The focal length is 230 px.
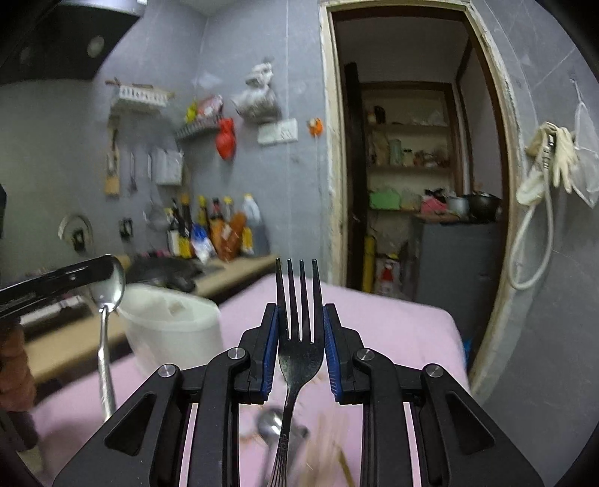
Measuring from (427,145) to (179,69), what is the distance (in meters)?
1.971

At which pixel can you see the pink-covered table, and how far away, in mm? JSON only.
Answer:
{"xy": [393, 338], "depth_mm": 352}

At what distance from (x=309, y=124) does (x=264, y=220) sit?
0.427 meters

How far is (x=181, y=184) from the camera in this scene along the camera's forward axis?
101.7 centimetres

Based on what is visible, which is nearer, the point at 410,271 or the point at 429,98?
the point at 410,271

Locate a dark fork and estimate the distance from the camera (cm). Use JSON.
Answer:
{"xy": [300, 352], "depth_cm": 10.7}

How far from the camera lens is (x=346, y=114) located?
794 mm

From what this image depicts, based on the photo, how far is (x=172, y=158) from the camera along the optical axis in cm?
88.3

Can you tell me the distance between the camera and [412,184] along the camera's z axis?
1.792m

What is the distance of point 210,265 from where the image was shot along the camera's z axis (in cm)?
82.6

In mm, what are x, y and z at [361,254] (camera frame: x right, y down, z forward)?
(476, 35, 1665)

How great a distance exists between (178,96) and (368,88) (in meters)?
1.632

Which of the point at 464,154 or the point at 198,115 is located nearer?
the point at 198,115

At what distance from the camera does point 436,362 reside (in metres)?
0.269

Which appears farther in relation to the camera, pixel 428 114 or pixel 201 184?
pixel 428 114

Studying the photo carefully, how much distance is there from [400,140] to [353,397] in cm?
217.3

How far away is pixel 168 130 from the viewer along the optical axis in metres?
0.895

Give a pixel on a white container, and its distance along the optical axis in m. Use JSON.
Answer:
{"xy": [172, 325], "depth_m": 0.184}

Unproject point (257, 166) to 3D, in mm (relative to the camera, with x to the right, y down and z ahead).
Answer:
(-166, -344, 902)

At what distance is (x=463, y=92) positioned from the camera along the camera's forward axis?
113.0 centimetres

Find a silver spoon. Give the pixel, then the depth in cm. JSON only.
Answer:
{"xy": [105, 312], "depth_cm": 12.7}
